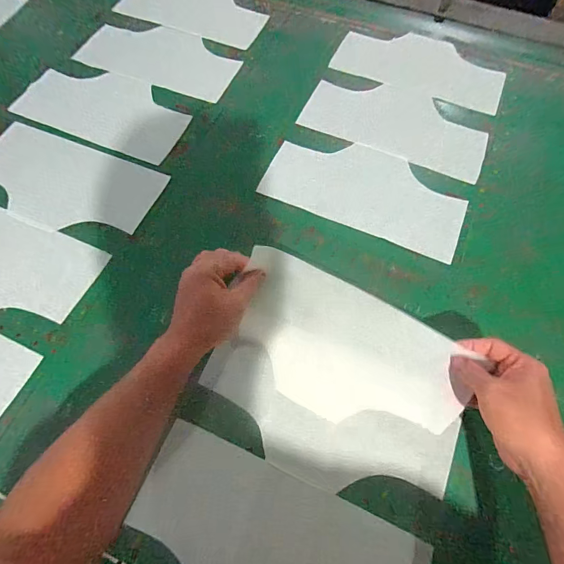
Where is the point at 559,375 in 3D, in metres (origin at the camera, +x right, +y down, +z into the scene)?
(0.366, 0.123, 0.470)

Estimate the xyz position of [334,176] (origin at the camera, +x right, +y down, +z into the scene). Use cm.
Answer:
(8.8, -17.5, 59.5)

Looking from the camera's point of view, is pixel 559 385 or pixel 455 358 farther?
pixel 559 385

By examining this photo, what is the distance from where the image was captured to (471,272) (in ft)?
1.74

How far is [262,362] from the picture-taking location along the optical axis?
0.47m

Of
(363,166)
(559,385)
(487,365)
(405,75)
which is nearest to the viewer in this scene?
(487,365)

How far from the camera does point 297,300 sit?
0.46m

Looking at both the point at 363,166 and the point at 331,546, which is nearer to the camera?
the point at 331,546

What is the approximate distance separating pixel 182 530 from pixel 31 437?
22.6cm

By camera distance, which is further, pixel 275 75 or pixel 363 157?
pixel 275 75

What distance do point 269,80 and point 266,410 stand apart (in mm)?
615

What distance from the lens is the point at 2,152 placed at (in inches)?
24.66

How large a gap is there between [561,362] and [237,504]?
17.86 inches

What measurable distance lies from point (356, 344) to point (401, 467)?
0.15m

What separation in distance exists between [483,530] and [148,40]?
3.325 feet

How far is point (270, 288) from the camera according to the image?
18.27 inches

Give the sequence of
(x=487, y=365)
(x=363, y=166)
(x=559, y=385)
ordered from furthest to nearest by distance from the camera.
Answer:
(x=363, y=166) > (x=559, y=385) > (x=487, y=365)

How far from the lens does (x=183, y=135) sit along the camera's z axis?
644 millimetres

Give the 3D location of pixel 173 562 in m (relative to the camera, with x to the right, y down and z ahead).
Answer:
(-0.121, 0.313, 0.397)

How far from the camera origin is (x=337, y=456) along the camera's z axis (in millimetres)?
437

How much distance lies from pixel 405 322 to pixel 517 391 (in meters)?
0.13

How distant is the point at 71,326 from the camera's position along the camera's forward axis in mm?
500

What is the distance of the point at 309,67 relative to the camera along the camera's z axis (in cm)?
71.3
